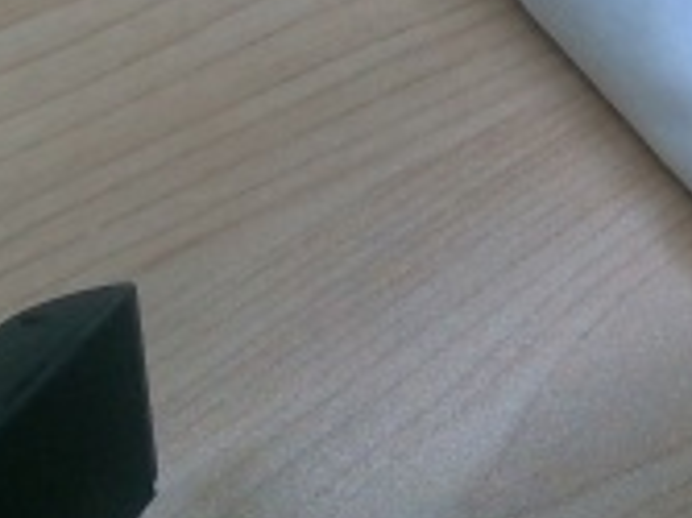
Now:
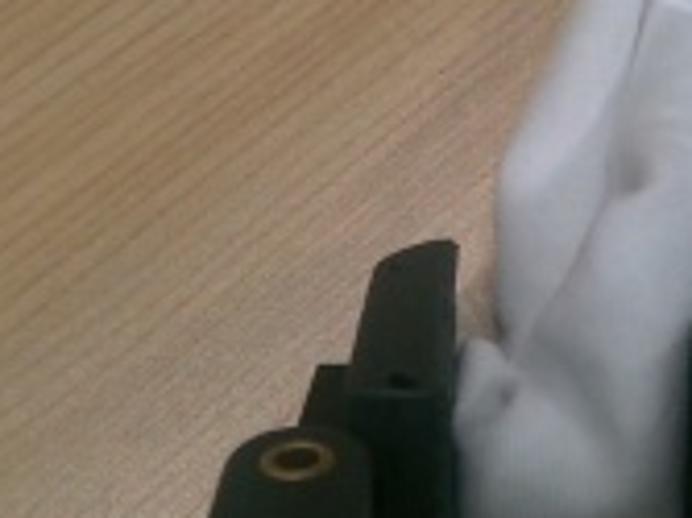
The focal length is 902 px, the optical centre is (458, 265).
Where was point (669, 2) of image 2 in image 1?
out of view
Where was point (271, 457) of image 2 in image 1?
on the gripper
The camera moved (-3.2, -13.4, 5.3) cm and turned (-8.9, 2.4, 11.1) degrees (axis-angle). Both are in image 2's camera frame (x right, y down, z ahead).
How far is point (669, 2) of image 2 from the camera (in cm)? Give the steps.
Same point in image 1: out of view, so can't triangulate
Depth ≈ 11.3 cm
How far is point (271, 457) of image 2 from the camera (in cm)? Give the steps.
Same point in image 1: it moves with the camera, so can't triangulate
Depth ≈ 7.1 cm
